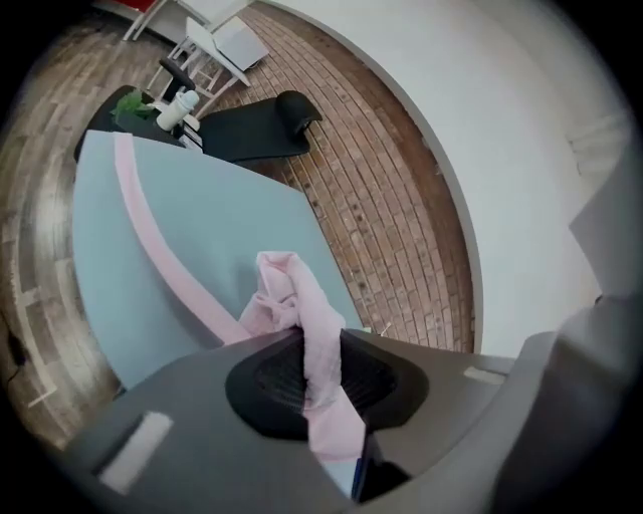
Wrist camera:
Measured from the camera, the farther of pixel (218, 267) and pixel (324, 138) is pixel (324, 138).
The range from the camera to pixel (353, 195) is seven hundred eighteen millimetres.
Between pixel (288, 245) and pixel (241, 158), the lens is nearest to pixel (288, 245).
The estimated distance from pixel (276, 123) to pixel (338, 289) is eight hundred forty-nine millimetres.
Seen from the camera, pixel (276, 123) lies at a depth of five hundred seventy-five millimetres.
